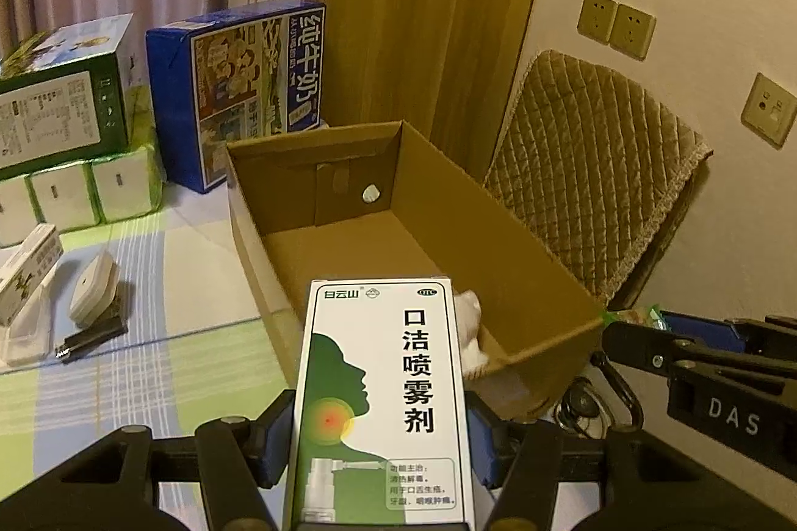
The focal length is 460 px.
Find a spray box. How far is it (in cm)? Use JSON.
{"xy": [381, 451], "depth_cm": 12.7}
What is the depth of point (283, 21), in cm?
55.4
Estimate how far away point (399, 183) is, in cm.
55.9
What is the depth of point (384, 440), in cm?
12.9
